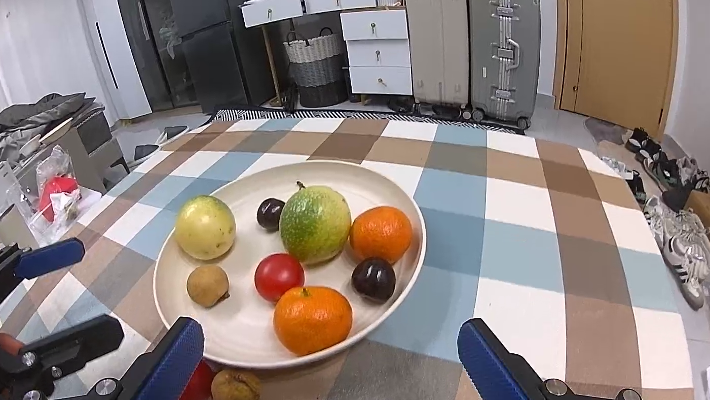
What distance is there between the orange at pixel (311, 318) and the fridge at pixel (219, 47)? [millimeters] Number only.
2119

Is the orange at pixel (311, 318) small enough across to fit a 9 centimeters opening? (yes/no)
yes

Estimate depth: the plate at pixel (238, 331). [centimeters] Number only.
18.4

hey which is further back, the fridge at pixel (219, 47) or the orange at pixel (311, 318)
fridge

